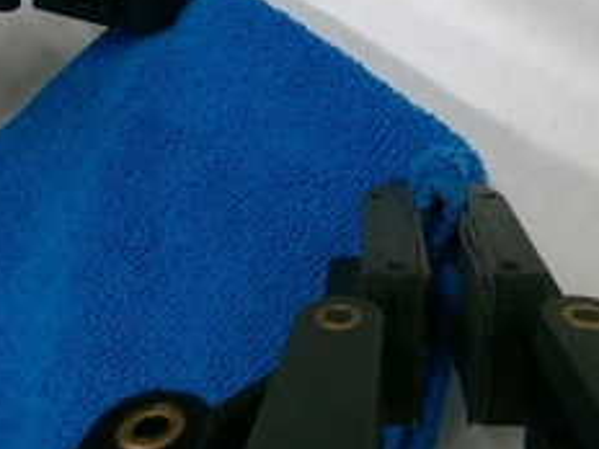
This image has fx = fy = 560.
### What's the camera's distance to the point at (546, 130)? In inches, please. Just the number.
4.5

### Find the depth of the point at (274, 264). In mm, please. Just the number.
107

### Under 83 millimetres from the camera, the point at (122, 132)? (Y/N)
N

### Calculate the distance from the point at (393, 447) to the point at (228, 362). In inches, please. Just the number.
1.3

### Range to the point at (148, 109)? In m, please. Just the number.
0.153

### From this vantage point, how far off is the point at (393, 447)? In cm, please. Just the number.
8.8

